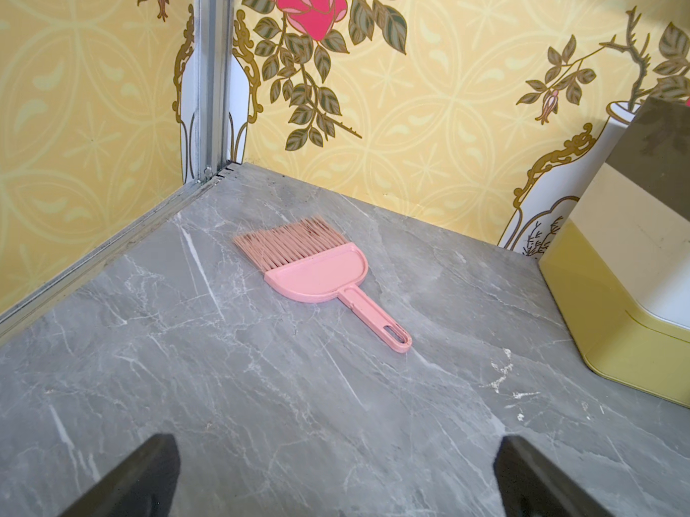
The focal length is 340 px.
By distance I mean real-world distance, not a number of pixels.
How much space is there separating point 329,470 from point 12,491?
0.164 m

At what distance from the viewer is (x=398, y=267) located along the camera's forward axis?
16.13 inches

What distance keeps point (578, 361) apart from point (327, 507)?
30.1 cm

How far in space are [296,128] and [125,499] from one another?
1.635 ft

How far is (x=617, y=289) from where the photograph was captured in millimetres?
342

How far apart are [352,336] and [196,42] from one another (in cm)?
40.5

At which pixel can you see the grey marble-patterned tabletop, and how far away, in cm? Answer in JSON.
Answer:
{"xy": [210, 415], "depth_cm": 21.4}

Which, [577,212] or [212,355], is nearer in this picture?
[212,355]

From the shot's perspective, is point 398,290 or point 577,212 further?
point 577,212

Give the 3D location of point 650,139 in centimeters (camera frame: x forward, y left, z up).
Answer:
(36.8, -31.8, 11.6)

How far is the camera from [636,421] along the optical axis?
309 millimetres

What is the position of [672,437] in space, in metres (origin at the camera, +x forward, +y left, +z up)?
(0.306, -0.286, -0.147)

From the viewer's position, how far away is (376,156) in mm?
516

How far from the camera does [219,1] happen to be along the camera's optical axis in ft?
1.375

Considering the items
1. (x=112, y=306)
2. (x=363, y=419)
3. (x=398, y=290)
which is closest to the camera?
(x=363, y=419)

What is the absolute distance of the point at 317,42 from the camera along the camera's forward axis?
1.483 ft

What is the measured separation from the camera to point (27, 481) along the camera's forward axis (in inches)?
6.48

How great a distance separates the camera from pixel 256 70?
48.0 cm
